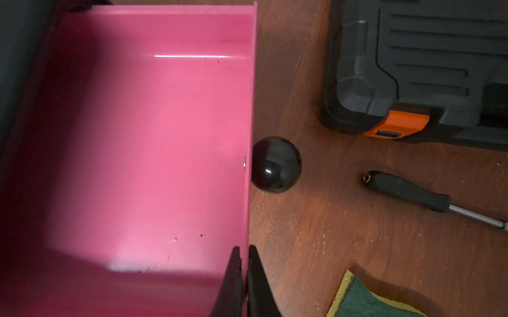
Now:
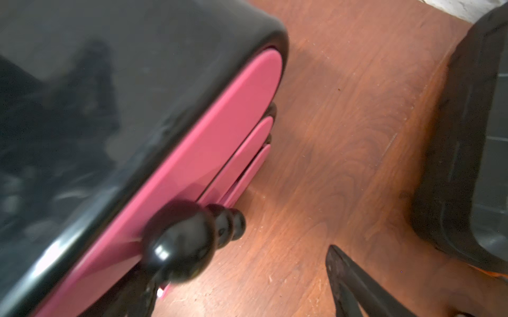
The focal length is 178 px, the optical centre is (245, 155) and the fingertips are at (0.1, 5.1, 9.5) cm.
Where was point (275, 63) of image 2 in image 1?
out of view
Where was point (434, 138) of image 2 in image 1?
[327, 47]
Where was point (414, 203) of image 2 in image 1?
[319, 104]
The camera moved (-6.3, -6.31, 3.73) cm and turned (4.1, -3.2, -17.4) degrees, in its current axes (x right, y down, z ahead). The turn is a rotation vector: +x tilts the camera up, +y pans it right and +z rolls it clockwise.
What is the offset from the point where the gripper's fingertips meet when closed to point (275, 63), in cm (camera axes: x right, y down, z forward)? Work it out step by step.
Same point in image 1: out of view, so can't triangulate
Depth by eye ≈ 8.3 cm
Right of the camera ≈ 1.4 cm
Down from the camera ≈ -4.0 cm
Offset = (right, down, depth) − fingertips = (1.4, -4.0, 8.3) − (0.1, 5.1, 9.5) = (1.3, -9.1, -1.2) cm
Would closing now pinch that exact spot? no
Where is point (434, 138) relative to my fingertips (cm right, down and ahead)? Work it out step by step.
Same point in image 1: (327, 47)
Lens distortion: small
With the camera's turn undone = (327, 47) rotated by (-4.1, 3.2, 17.4) degrees = (363, 91)
Disparity in x = 363 − 434 = -71 px
Pixels from centre = 363 − 245 = 118 px
Depth = (focal length × move right − pixels from centre × move ahead) / disparity = (178 × (-6.3) − 118 × 3.73) / (-71) = (-1121.4 − 440.14) / (-71) = -1561.54 / (-71) = 22.0 cm
Right of the camera ≈ 23.5 cm
Down from the camera ≈ -1.9 cm
Offset = (right, down, depth) − fingertips = (23.5, -1.9, 22.0) − (0.1, 5.1, 9.5) = (23.4, -7.0, 12.5) cm
Would closing now pinch that exact spot? no
